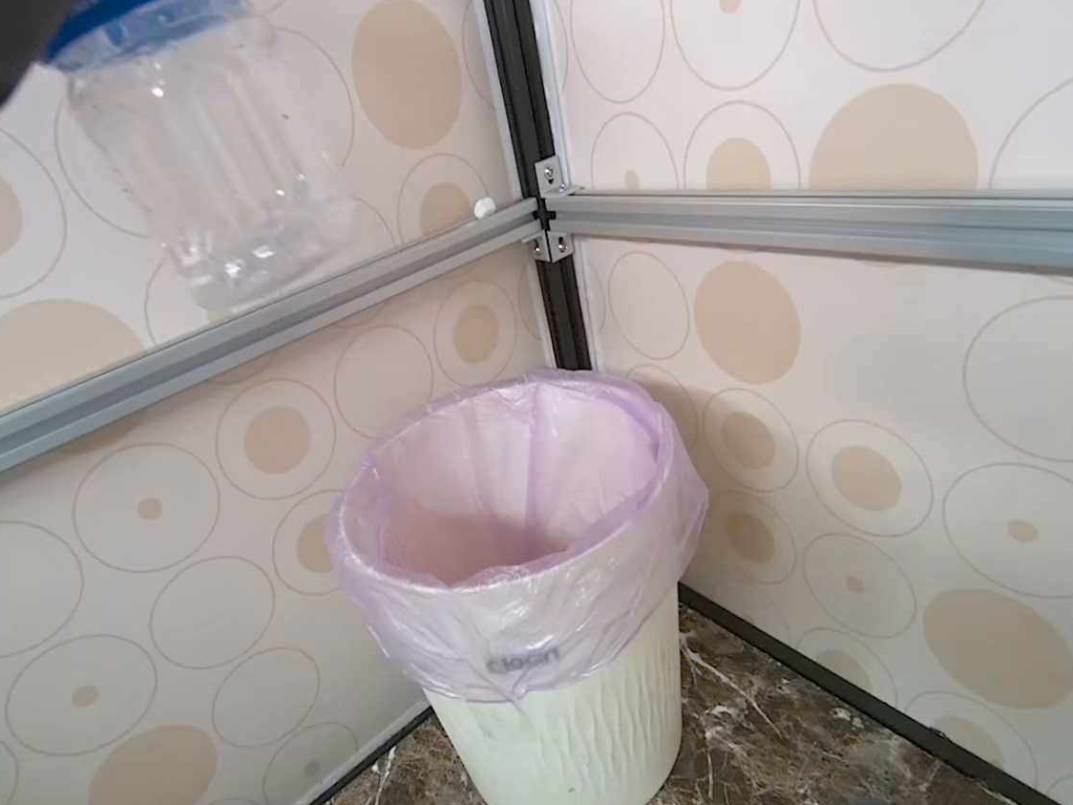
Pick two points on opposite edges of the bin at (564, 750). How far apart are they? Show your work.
Physical span ≈ 37.1 cm
Edge pixels: (443, 400), (671, 766)
Span in the image = √((671 − 443)² + (766 − 400)²) = 431 px
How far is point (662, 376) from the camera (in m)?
0.67
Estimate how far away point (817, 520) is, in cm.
59.4
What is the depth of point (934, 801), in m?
0.52
